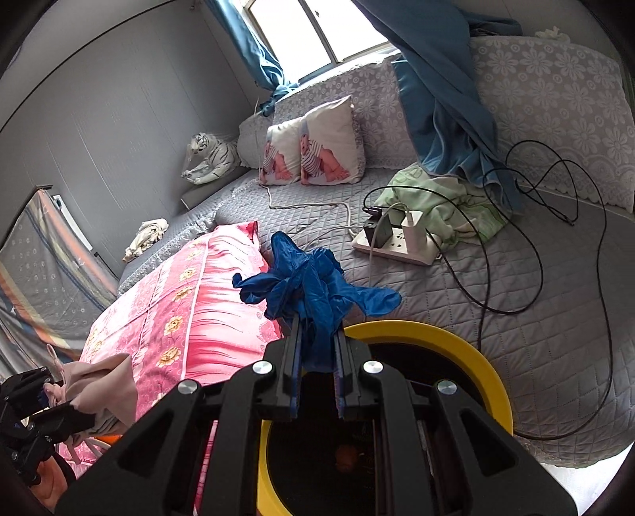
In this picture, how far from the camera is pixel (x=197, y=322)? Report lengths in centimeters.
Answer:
Approx. 37.0 cm.
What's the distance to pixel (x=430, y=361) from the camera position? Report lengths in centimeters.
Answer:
Approx. 23.2 cm.
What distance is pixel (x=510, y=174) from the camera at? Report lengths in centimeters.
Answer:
Approx. 41.9 cm.
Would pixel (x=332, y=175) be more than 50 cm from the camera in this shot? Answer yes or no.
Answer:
Yes.
